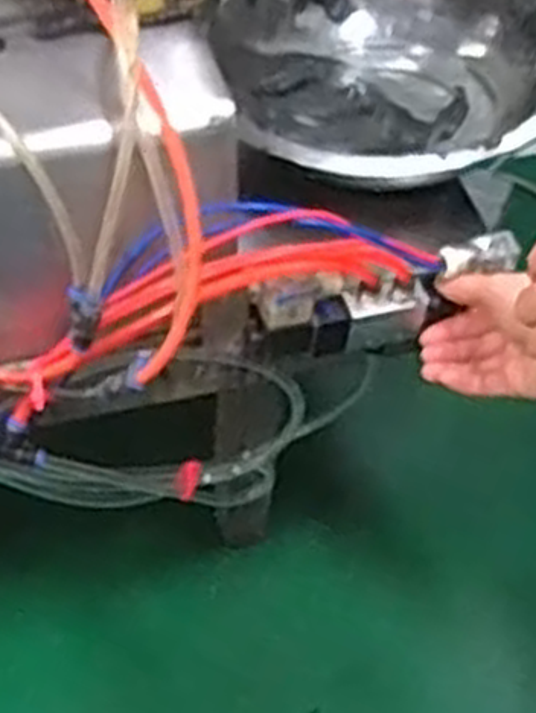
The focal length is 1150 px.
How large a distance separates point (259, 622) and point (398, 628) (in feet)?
0.373

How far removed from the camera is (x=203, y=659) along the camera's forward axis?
0.892 m

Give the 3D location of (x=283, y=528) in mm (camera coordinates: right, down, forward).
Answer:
(14, 148, 985)

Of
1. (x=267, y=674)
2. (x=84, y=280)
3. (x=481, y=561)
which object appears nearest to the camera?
(x=84, y=280)

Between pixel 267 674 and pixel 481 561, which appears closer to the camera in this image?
pixel 267 674

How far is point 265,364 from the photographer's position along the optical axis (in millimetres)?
739

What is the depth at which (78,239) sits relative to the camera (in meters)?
0.613

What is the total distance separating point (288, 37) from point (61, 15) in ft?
0.703

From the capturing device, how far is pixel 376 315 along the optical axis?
72.1cm

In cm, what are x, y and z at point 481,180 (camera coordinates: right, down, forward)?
(22.3, -18.2, 124.1)

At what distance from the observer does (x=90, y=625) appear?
3.003ft

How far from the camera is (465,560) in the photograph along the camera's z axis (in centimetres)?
98.3

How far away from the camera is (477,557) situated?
0.988 m

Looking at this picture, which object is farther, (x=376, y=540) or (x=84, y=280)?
(x=376, y=540)

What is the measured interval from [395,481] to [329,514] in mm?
75

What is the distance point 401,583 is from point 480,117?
37.9 centimetres

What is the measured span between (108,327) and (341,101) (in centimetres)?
25.4

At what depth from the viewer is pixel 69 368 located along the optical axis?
67.5cm

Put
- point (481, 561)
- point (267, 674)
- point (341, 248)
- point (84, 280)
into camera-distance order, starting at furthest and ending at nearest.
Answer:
1. point (481, 561)
2. point (267, 674)
3. point (341, 248)
4. point (84, 280)

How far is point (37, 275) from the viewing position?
0.665 metres

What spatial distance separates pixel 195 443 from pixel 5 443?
24.5cm

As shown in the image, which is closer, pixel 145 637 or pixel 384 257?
pixel 384 257

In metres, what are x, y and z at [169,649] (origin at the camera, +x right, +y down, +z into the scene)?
(-0.078, 0.234, 0.899)
